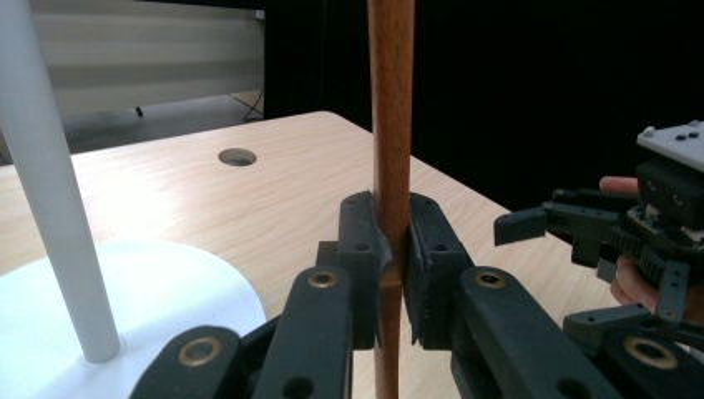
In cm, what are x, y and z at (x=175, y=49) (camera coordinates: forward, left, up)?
(136.9, 67.2, 57.4)

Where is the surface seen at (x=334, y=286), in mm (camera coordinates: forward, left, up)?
(68, 3, -17)

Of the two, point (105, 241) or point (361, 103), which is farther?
point (361, 103)

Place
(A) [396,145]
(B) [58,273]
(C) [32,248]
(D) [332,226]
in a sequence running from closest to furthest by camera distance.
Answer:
(A) [396,145]
(B) [58,273]
(C) [32,248]
(D) [332,226]

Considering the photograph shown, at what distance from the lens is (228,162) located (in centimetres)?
45.8

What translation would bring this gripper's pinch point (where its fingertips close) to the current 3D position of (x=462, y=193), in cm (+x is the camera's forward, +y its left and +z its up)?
(40.2, -15.0, 1.4)

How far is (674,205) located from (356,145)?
16.50 inches

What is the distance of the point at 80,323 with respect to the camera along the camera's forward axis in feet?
0.662

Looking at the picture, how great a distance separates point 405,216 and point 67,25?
1.426 m

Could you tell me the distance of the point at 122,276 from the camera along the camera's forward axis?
0.276 m

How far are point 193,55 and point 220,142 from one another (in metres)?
1.159

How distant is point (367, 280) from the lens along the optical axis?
0.078 m

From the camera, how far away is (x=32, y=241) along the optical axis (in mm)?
297

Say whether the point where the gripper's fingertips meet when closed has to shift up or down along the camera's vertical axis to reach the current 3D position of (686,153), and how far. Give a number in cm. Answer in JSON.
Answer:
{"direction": "up", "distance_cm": 3.1}

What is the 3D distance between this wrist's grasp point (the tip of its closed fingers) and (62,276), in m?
0.177

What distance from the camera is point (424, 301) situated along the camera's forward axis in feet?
0.259

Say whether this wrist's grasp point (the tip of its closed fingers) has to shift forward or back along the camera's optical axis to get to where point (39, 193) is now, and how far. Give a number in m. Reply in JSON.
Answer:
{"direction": "forward", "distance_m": 0.046}

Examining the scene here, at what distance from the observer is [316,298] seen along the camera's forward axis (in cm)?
6.4

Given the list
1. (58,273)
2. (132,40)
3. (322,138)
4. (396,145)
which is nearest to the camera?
(396,145)

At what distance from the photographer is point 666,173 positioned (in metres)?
0.206

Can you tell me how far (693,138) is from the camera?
0.204m

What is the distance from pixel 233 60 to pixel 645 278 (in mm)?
1687

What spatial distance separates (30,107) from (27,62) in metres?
0.017

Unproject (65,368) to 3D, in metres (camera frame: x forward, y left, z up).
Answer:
(0.214, 0.171, -0.102)

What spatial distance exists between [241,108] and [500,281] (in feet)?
6.925

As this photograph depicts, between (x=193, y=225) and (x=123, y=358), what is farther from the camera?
(x=193, y=225)

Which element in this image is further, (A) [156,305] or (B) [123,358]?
(A) [156,305]
